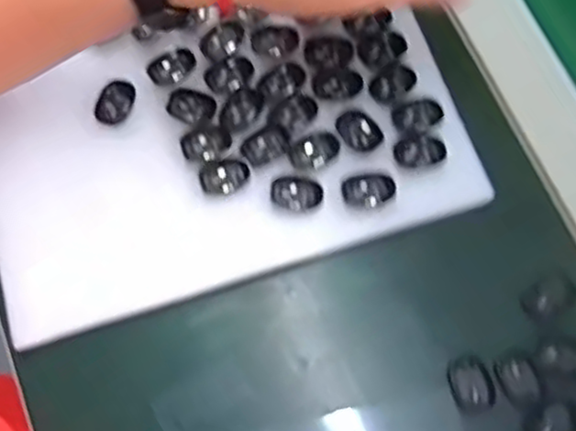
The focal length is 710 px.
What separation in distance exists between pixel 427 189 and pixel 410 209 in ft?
0.047

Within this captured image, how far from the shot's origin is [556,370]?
0.359 metres

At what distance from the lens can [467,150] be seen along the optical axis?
387 mm

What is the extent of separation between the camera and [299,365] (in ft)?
1.178

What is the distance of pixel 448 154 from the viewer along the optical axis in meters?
0.385

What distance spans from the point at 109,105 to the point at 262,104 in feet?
0.279

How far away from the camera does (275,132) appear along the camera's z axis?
1.271ft

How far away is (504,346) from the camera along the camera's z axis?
36.4cm

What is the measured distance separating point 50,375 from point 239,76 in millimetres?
191

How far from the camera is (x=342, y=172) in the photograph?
0.381m

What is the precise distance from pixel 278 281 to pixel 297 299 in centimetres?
1.4

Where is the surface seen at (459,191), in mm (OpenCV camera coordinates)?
(90, -12, 381)

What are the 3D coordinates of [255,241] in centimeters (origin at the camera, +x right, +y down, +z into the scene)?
(-1.7, 1.4, 37.0)

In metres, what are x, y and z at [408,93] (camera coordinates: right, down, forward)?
(0.066, -0.066, 0.399)

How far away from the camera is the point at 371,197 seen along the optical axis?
1.237 feet

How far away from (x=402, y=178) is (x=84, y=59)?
7.42 inches

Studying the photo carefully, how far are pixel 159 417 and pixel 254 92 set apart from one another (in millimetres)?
182

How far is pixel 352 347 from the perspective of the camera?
36.4 cm
